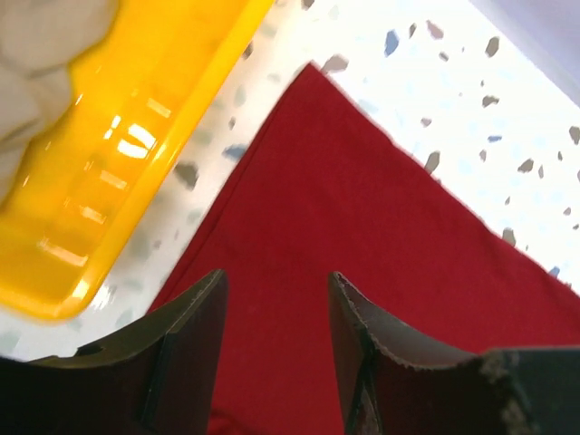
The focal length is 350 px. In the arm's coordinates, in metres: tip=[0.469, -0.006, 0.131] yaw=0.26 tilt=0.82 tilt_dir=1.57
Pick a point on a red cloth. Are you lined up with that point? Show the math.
Red cloth: at (321, 198)
Going straight down, the gripper lands at: (239, 245)
Error right in the image ~ 0.063 m
Error up in the image ~ 0.034 m
Image right, in the arm's axes = (cos(yaw), sin(yaw)) = (cos(0.26), sin(0.26)) = (0.966, 0.257)
Image up, in the arm's axes = (-sin(yaw), cos(yaw)) = (-0.257, 0.966)
Move = error right * image right + error up * image up = 0.063 * (0.966, 0.257) + 0.034 * (-0.257, 0.966) = (0.052, 0.049) m
Target = tip + move = (0.469, -0.006) + (0.052, 0.049) = (0.521, 0.043) m
Length of the move = sqrt(0.052**2 + 0.049**2) = 0.071 m
Lined up (within 0.02 m)? 0.071 >= 0.02, so no
